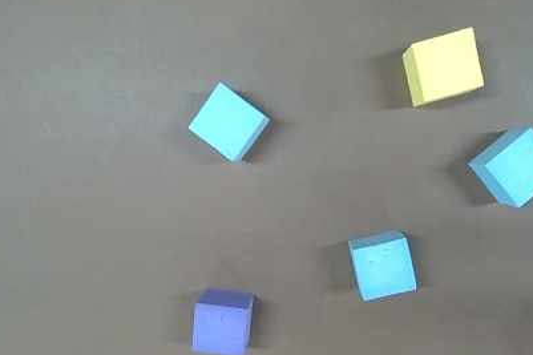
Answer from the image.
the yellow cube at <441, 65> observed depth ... 0.52 m
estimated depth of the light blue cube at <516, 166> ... 0.54 m
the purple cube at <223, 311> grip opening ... 0.06 m
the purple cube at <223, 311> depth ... 0.59 m
